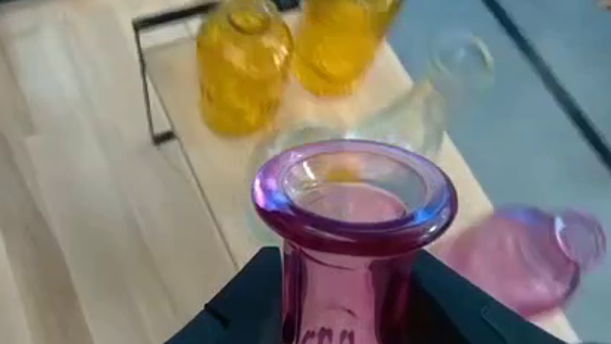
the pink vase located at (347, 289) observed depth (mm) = 80
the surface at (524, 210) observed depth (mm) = 259
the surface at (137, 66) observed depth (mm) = 530
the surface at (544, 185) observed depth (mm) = 1613
